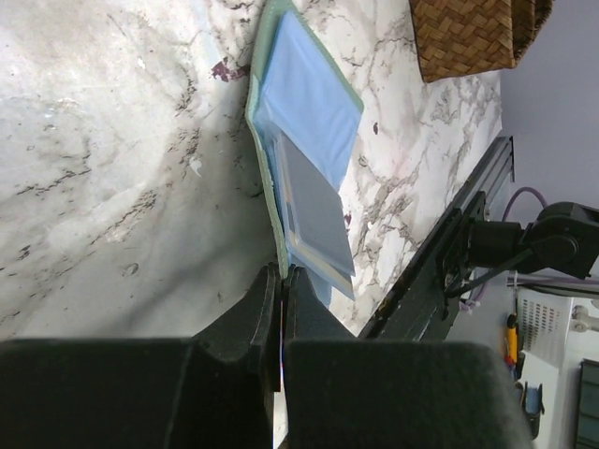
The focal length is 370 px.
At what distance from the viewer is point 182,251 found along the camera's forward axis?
161 millimetres

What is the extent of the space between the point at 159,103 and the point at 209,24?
0.151ft

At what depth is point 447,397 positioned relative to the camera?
0.031 metres

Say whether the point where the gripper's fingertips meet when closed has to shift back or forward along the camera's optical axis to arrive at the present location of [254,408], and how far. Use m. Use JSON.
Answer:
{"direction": "back", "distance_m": 0.082}

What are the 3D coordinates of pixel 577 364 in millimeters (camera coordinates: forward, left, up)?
(2408, -1828, -899)

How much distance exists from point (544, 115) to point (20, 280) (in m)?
0.752

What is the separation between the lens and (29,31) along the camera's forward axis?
0.370ft

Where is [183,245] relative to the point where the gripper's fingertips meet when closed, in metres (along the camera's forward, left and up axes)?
(0.012, 0.046, 0.012)

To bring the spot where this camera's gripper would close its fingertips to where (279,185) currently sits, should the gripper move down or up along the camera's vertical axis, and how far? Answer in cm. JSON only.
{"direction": "up", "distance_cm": 3.6}

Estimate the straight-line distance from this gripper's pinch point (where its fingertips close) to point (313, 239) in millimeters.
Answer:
20

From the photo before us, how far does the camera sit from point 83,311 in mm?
131

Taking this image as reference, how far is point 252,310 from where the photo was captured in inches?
3.76

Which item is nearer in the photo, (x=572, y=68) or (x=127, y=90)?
(x=127, y=90)

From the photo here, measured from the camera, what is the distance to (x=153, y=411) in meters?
0.032

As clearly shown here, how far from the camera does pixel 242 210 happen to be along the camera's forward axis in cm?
18.7

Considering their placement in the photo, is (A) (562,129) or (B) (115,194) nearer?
(B) (115,194)

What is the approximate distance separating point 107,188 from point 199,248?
4.8cm

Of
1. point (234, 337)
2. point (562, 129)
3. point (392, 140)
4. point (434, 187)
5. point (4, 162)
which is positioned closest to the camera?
point (234, 337)

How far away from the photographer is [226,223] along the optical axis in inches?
7.03

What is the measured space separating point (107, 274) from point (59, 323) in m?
0.022

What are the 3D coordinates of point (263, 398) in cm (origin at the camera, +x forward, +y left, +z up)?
(7.9, 0.8, -3.7)

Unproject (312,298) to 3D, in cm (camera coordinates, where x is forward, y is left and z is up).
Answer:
(10.5, -0.3, -2.0)

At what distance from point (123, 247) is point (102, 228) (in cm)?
1.1

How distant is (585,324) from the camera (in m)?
1.260

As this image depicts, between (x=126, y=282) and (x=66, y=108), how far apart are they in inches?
2.59

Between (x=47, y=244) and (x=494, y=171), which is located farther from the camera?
(x=494, y=171)

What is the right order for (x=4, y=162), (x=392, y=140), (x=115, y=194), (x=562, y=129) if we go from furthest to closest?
1. (x=562, y=129)
2. (x=392, y=140)
3. (x=115, y=194)
4. (x=4, y=162)
